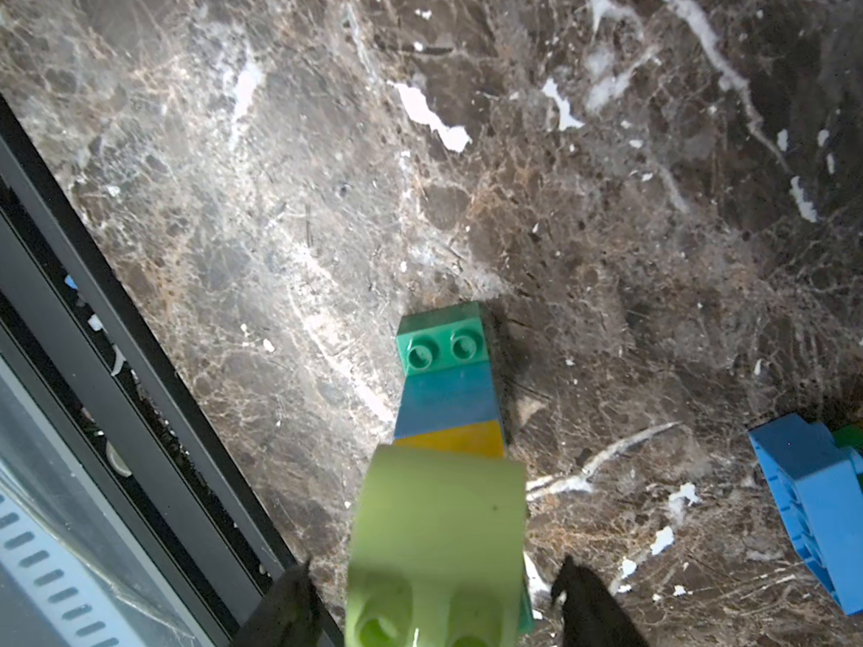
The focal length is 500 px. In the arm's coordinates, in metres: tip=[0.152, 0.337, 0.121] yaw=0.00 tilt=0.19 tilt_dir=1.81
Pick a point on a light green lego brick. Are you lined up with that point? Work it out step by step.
Light green lego brick: at (440, 338)
Going straight down, the gripper lands at: (442, 443)
Offset right in the image: about -0.002 m
Offset up in the image: about 0.014 m
Image right, in the arm's axes = (cos(yaw), sin(yaw)) = (cos(0.00), sin(0.00)) = (1.000, 0.000)
Image up, in the arm's axes = (-sin(yaw), cos(yaw)) = (0.000, 1.000)
Move = offset right * image right + offset up * image up = -0.002 * (1.000, 0.000) + 0.014 * (0.000, 1.000) = (-0.002, 0.014) m
Target = tip + move = (0.152, 0.337) + (-0.002, 0.014) = (0.150, 0.351) m
Distance to move = sqrt((-0.002)^2 + 0.014^2) = 0.014 m
Lined up (within 0.02 m)? 0.014 < 0.02, so yes
